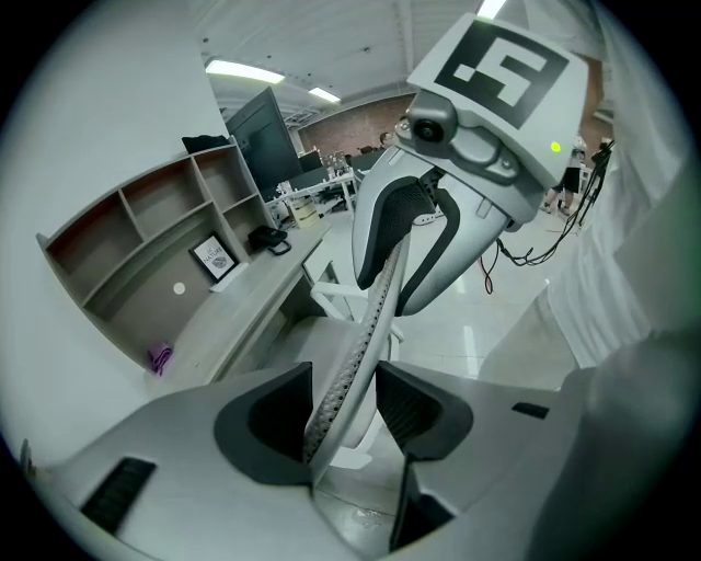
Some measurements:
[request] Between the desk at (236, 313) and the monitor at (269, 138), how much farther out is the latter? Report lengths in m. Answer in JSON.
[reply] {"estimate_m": 0.415}
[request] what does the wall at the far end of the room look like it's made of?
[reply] it looks like it's made of brick.
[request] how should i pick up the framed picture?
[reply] hold it by the edges of the frame and keep your fingers off the front.
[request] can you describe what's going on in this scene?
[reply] two grippers are holding a long, curved grey strip with a textured face between them. around them is a bright office-like room with a shelved desk on the left, screens and people further back, and some loose cables on the right.
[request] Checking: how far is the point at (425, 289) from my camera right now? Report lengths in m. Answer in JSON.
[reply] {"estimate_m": 0.103}
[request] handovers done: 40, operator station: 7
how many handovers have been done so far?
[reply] 40 handovers
